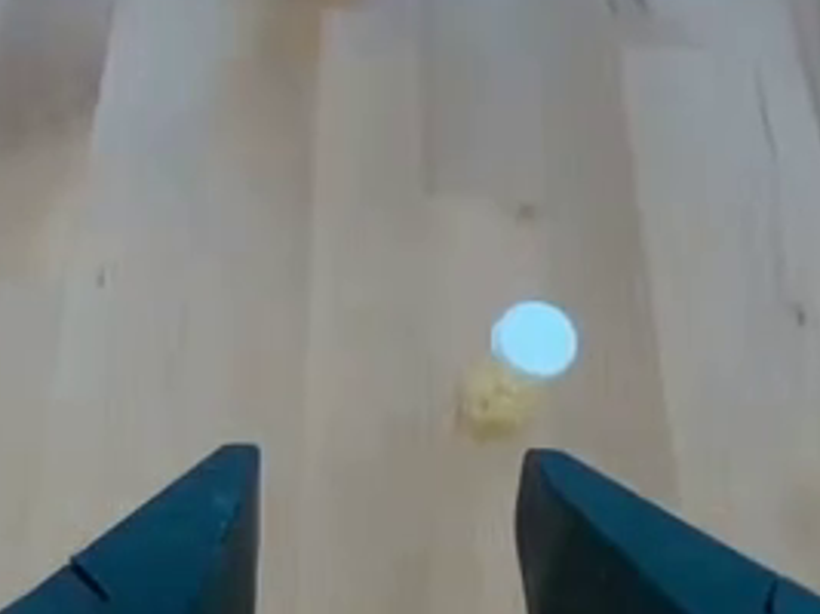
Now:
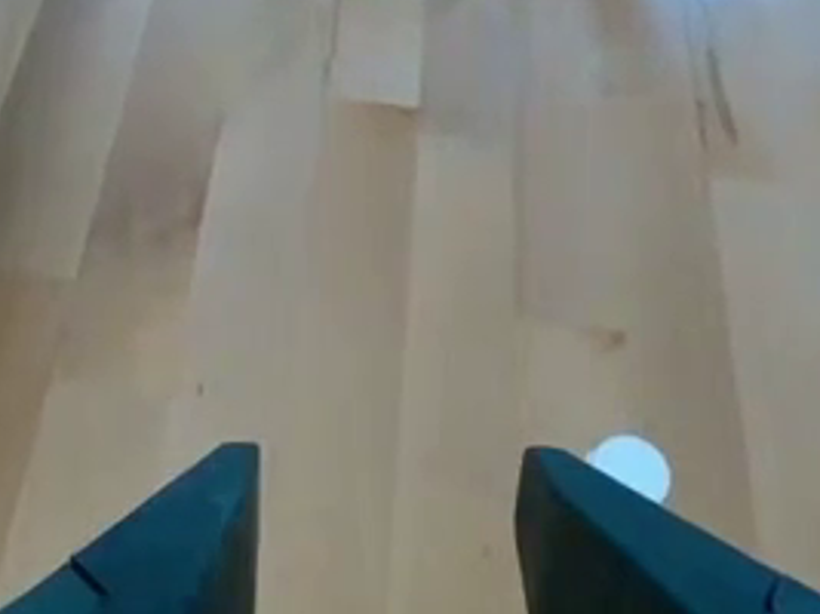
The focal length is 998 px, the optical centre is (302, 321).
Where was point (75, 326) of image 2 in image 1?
out of view
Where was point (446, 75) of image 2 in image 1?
out of view
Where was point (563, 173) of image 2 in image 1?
[471, 45]
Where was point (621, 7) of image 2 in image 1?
out of view
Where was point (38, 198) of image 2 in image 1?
out of view
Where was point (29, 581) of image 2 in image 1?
out of view
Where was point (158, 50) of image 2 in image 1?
out of view
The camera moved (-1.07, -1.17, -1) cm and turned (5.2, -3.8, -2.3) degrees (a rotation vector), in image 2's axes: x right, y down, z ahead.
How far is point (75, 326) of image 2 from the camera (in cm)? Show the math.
Match in image 1: out of view, so can't triangulate
Estimated depth ~ 41.2 cm
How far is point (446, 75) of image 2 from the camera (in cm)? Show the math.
Match in image 1: out of view, so can't triangulate
Estimated depth ~ 50.5 cm
